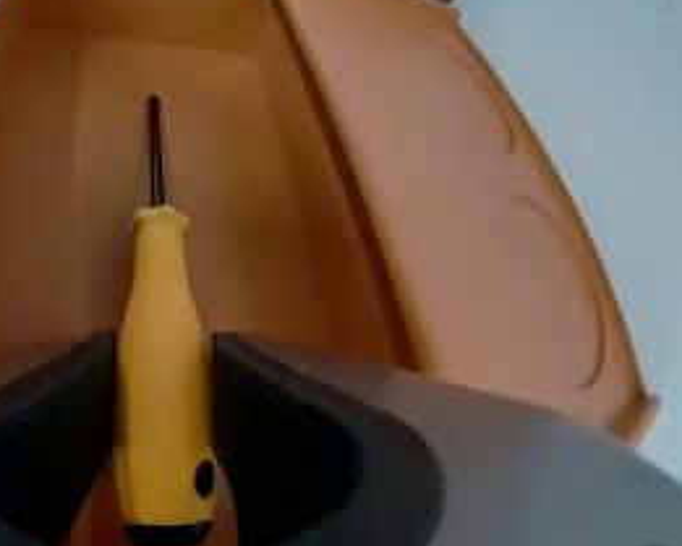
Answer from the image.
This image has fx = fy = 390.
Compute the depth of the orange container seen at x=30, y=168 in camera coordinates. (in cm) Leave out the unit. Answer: 11.3
